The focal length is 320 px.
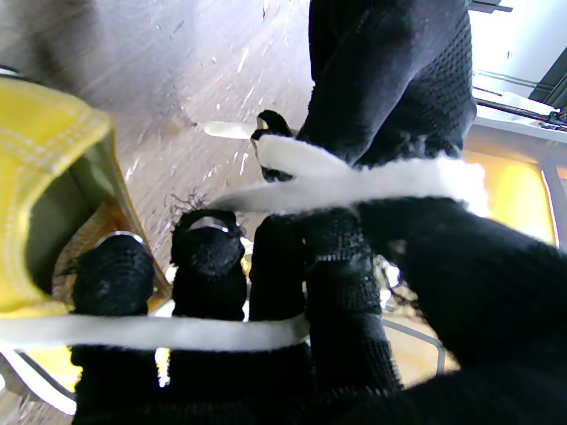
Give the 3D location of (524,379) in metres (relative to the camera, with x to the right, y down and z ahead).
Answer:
(0.034, 0.024, 0.049)

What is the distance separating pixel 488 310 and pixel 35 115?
0.096 meters

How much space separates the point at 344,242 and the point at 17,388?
18.6 cm

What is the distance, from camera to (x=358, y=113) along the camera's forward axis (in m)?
0.116

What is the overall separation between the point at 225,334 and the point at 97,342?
37 millimetres

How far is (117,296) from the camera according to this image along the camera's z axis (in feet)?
0.277

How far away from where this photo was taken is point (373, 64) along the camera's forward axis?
11.5cm

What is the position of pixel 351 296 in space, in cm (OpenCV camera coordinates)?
(2.2, 2.8, 11.1)

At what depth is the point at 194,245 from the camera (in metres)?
0.100

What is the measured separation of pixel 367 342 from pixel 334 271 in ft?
0.081

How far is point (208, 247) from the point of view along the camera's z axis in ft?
0.329

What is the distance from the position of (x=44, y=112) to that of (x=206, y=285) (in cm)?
6.5

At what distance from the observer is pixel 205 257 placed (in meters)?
0.100

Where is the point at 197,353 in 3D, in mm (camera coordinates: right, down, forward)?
(-26, 42, 93)

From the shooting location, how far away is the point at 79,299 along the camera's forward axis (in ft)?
0.277

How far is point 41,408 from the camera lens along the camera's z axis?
0.569ft

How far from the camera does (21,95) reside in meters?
0.067
